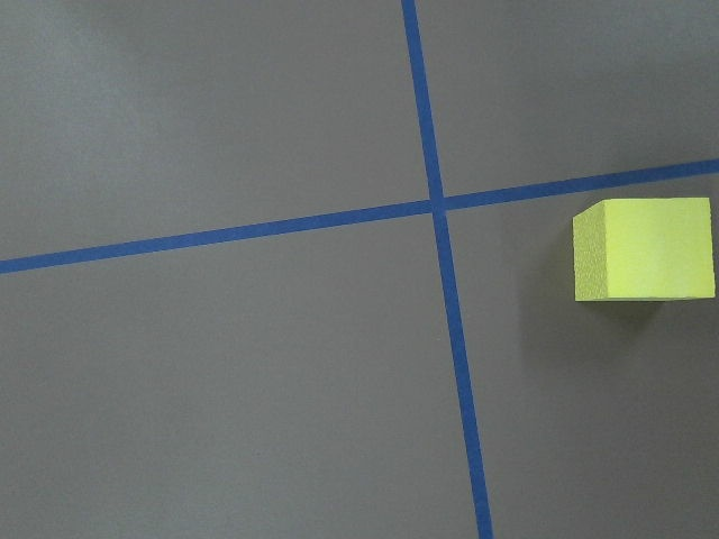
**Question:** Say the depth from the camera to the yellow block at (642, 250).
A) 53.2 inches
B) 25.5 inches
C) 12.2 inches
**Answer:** C

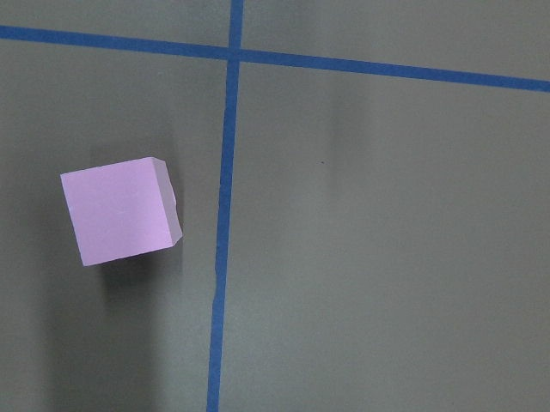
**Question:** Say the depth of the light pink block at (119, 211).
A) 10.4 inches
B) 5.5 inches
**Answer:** A

